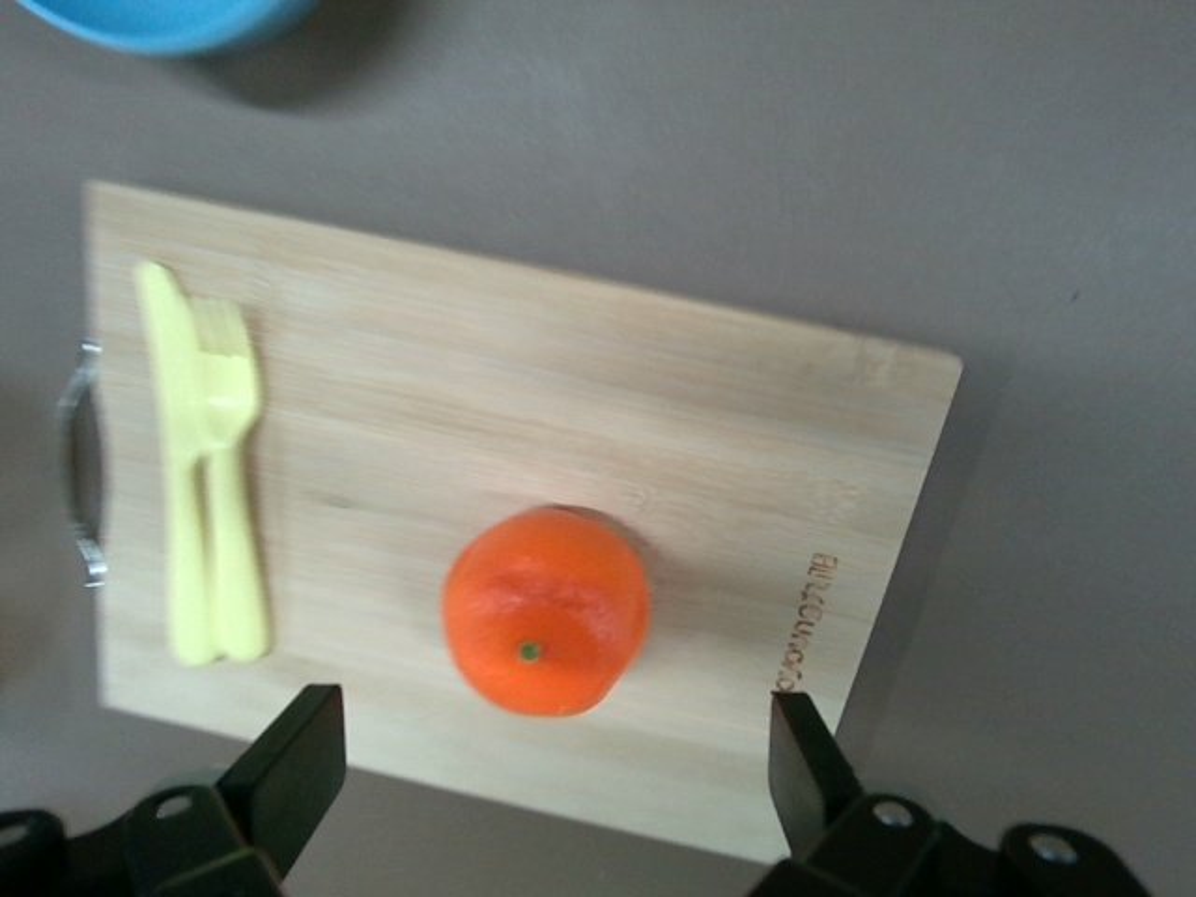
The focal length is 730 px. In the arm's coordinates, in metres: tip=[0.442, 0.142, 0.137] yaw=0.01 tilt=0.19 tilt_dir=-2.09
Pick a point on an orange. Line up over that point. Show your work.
Orange: pixel (546, 610)
Spot straight below the gripper: (600, 567)
Offset right in the image ≈ -0.016 m
Offset up in the image ≈ -0.010 m
Image right, in the arm's axes = (cos(yaw), sin(yaw)) = (cos(0.01), sin(0.01)) = (1.000, 0.010)
Image up, in the arm's axes = (-sin(yaw), cos(yaw)) = (-0.010, 1.000)
Move = offset right × image right + offset up × image up = -0.016 × (1.000, 0.010) + (-0.010) × (-0.010, 1.000) = (-0.016, -0.010) m
Target = tip + move = (0.442, 0.142) + (-0.016, -0.010) = (0.426, 0.132) m
Length of the move = √((-0.016)² + (-0.010)²) = 0.019 m
Lined up before the move (within 0.02 m)? 0.019 < 0.02, so yes
